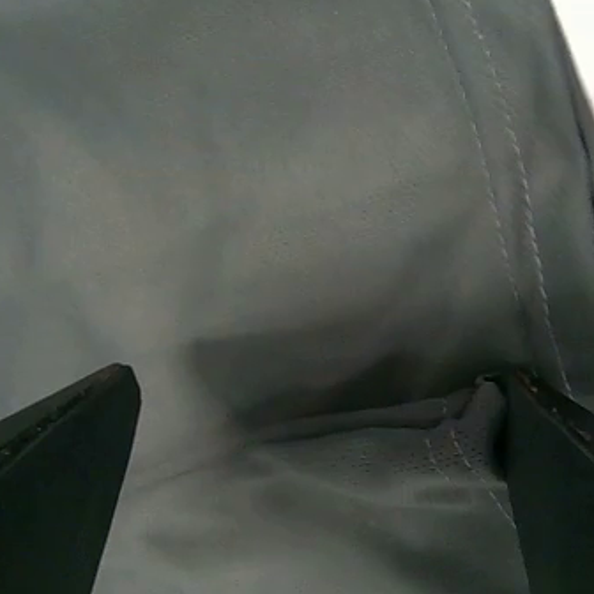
Please report the distance between the fingertips and the fabric seen at column 251, row 151. Report lengths in inches. Answer in a sentence.
Distance from the claw tips to the fabric seen at column 251, row 151 is estimated at 2.0in.
